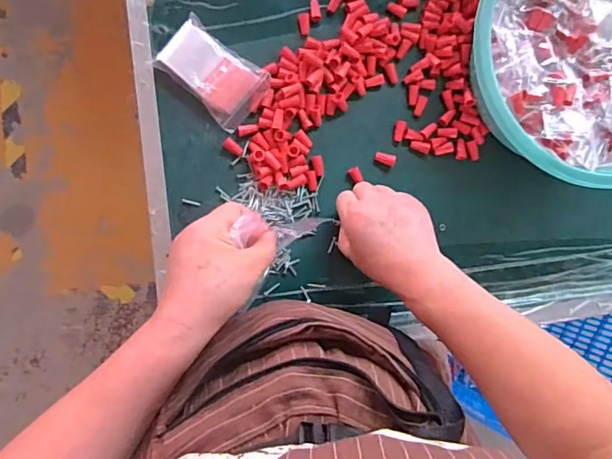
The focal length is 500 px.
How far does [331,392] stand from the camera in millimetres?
327

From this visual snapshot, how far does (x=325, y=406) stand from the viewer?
320 mm

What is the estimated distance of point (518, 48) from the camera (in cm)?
50.4

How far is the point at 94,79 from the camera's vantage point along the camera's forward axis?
4.080 feet

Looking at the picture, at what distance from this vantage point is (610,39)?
0.524m

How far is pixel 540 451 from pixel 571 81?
36.4 centimetres

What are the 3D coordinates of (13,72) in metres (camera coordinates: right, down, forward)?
(-0.722, -0.391, 1.211)

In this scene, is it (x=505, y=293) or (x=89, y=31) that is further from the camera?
(x=89, y=31)

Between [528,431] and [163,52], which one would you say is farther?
[163,52]

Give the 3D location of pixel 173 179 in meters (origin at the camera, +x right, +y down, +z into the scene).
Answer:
(-0.143, -0.056, 0.537)

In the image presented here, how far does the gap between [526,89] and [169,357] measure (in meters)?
0.422

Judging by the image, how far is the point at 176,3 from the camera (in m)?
0.532

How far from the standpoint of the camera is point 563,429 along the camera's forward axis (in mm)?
350

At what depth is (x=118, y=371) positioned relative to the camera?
0.347 metres

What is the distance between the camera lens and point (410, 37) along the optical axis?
559 millimetres

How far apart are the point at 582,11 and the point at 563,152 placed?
0.512 ft

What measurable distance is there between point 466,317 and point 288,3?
383 mm

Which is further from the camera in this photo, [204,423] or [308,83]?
[308,83]

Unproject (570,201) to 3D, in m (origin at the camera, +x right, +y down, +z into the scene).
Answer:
(0.314, -0.034, 0.589)

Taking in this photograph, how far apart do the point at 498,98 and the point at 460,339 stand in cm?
23.9

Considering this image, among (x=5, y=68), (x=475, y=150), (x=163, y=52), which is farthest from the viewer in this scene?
(x=5, y=68)

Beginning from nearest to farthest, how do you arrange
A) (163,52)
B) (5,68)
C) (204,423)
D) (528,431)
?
(204,423) → (528,431) → (163,52) → (5,68)

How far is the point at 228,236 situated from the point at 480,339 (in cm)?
22.1
